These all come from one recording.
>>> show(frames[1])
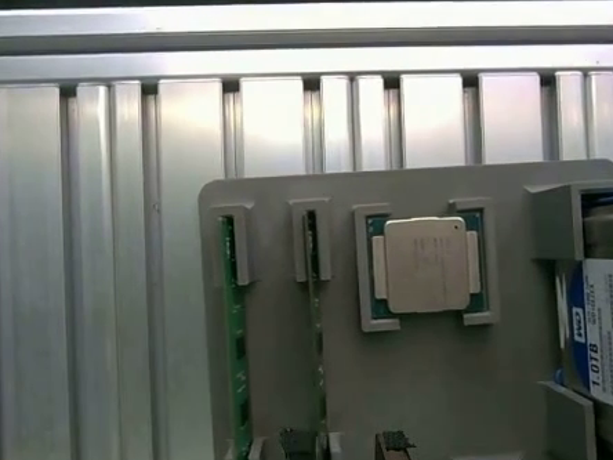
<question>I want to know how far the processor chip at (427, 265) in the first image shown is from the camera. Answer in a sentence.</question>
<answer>The camera is separated from the processor chip at (427, 265) in the first image shown by 24.7 centimetres.</answer>
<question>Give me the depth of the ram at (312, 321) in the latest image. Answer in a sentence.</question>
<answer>Measured from the camera, the ram at (312, 321) in the latest image is 24.2 centimetres away.</answer>
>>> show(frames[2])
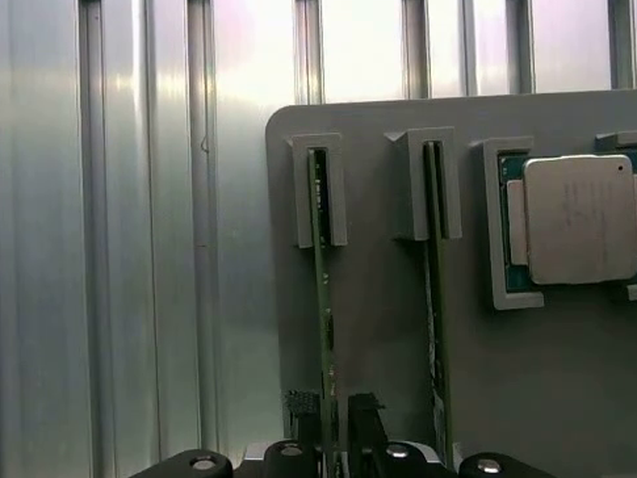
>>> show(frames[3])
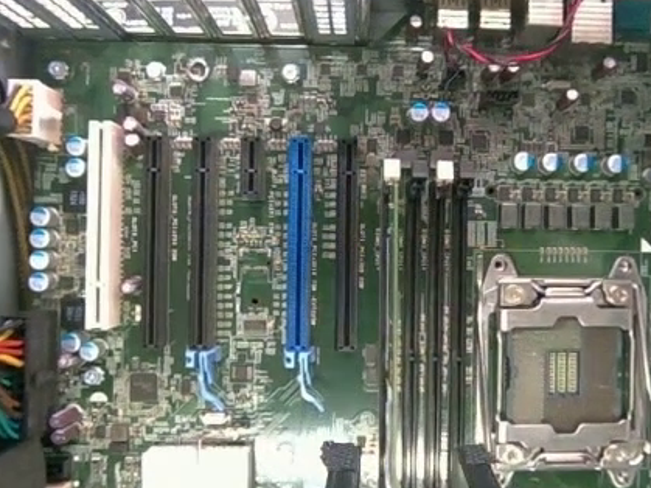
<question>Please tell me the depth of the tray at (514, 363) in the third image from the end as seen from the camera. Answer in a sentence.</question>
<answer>The image puts the tray at (514, 363) in the third image from the end at a depth of 26.0 centimetres.</answer>
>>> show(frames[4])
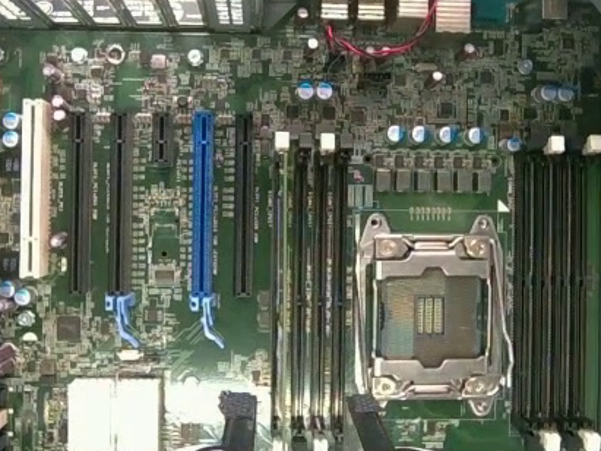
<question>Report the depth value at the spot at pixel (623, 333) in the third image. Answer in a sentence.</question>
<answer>The distance between the lens and the spot at pixel (623, 333) in the third image is 26.1 centimetres.</answer>
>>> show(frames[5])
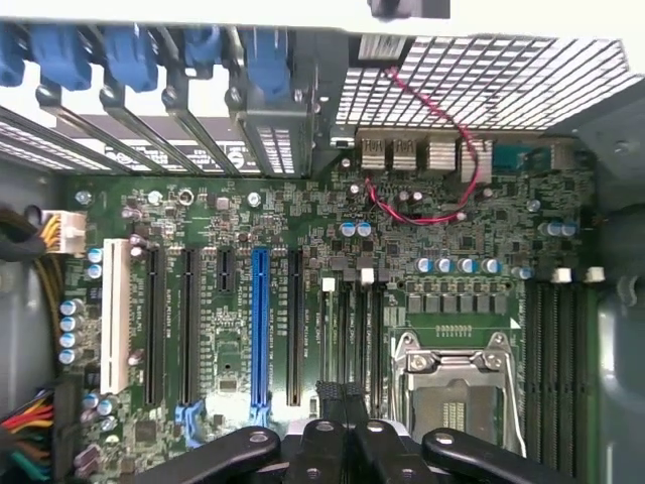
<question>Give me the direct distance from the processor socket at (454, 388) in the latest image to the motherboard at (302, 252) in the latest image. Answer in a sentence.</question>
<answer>The distance separating the processor socket at (454, 388) in the latest image and the motherboard at (302, 252) in the latest image is roughly 12.2 centimetres.</answer>
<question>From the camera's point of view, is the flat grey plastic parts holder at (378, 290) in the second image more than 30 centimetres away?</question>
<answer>No.</answer>
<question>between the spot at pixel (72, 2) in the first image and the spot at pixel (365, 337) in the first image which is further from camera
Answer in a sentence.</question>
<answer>Of the spot at pixel (72, 2) in the first image and the spot at pixel (365, 337) in the first image, the more distant from the viewpoint is the spot at pixel (72, 2) in the first image.</answer>
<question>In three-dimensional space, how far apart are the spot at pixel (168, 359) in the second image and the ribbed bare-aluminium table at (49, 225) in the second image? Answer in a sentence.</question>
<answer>The Euclidean distance from the spot at pixel (168, 359) in the second image to the ribbed bare-aluminium table at (49, 225) in the second image measures 6.5 centimetres.</answer>
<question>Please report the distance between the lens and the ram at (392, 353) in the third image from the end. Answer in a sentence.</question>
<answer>Along the camera's viewing axis, the ram at (392, 353) in the third image from the end is 26.7 centimetres out.</answer>
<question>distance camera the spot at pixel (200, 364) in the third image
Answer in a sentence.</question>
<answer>The camera sees the spot at pixel (200, 364) in the third image at a depth of 25.8 centimetres.</answer>
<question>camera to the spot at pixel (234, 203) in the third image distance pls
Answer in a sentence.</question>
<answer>In camera coordinates, the spot at pixel (234, 203) in the third image has a depth of 27.2 centimetres.</answer>
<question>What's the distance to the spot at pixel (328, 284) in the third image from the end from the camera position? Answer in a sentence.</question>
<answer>Looking through the camera, the spot at pixel (328, 284) in the third image from the end is about 27.0 centimetres away.</answer>
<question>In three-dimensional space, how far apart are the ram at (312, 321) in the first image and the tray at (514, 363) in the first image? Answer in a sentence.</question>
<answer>The tray at (514, 363) in the first image lies at a distance from the ram at (312, 321) in the first image of about 10.3 centimetres.</answer>
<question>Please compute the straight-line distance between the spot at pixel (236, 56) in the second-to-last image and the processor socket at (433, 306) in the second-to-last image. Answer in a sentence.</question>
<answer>The distance of the spot at pixel (236, 56) in the second-to-last image from the processor socket at (433, 306) in the second-to-last image is about 16.4 centimetres.</answer>
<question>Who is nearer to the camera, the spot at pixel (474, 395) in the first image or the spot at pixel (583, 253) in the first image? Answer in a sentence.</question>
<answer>From the camera's viewpoint, the closer of the spot at pixel (474, 395) in the first image and the spot at pixel (583, 253) in the first image is the spot at pixel (583, 253) in the first image.</answer>
